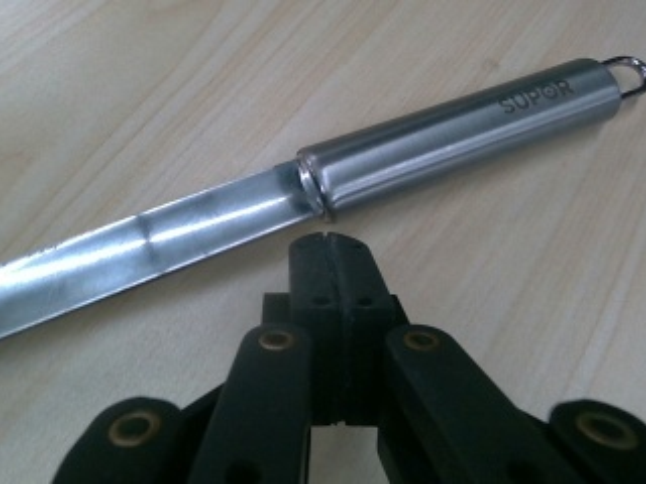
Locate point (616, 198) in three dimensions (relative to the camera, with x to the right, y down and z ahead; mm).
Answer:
(90, -13, 142)

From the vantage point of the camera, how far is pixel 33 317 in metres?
0.098

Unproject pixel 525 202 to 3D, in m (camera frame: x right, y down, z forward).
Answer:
(0.060, -0.012, 0.137)

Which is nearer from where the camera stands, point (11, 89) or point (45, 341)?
point (45, 341)

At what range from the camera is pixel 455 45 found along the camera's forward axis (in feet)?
0.506

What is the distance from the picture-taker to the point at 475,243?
130mm

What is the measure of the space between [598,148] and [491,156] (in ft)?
0.146

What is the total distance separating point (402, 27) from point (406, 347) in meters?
0.124

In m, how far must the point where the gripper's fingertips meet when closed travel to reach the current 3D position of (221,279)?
0.026

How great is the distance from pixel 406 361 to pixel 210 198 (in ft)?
0.220

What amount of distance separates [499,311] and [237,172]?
3.25 inches

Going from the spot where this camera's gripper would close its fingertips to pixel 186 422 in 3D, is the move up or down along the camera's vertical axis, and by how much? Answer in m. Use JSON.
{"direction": "down", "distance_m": 0.017}

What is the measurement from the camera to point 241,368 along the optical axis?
63 mm

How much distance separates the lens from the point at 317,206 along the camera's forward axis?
0.116 metres

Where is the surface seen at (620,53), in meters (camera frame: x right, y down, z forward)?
(0.105, -0.067, 0.164)

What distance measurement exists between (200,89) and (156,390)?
0.291ft

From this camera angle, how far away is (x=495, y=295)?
0.411 feet

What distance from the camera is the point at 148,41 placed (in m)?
0.136

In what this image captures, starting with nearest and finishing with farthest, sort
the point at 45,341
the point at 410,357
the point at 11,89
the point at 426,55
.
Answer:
the point at 410,357, the point at 45,341, the point at 11,89, the point at 426,55

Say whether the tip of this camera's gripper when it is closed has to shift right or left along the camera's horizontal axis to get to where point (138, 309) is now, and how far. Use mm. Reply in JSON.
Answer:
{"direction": "left", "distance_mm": 47}

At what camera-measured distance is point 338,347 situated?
0.252ft

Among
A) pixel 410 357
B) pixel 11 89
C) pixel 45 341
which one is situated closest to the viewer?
pixel 410 357

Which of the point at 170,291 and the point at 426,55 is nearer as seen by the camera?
the point at 170,291

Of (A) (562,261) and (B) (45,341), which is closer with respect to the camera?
(B) (45,341)

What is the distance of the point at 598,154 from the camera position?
14.7 centimetres

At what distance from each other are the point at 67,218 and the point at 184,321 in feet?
0.143

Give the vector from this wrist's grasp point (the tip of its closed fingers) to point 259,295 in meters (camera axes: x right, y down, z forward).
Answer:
(-0.016, 0.007, 0.001)
